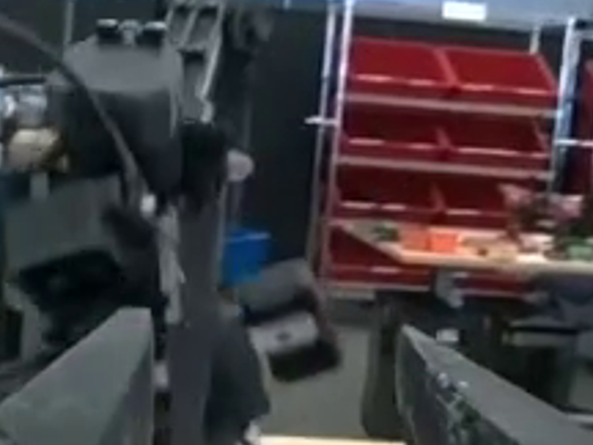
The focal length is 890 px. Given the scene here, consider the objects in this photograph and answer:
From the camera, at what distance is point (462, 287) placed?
10.841 feet

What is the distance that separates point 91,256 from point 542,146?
171.83 inches

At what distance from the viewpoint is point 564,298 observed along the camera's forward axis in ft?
11.850

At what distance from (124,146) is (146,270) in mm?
56

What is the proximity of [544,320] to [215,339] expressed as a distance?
115.97 inches

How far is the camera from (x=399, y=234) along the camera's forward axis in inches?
132.94

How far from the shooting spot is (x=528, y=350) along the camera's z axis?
305.2cm

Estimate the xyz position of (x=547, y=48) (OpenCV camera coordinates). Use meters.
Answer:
(1.295, -0.918, 4.847)

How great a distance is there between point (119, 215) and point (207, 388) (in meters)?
0.081

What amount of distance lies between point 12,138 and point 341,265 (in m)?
1.790

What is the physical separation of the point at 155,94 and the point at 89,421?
33.4 centimetres

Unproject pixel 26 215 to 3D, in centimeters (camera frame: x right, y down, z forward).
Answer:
(-11.6, -0.3, 37.1)

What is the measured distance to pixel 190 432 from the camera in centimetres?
35.2

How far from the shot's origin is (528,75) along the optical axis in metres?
4.554

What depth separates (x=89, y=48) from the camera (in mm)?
431

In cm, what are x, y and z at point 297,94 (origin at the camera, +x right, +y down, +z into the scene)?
(-0.6, -66.9, 468.9)

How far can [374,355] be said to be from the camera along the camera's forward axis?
326.8 centimetres

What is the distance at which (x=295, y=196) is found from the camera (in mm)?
4714
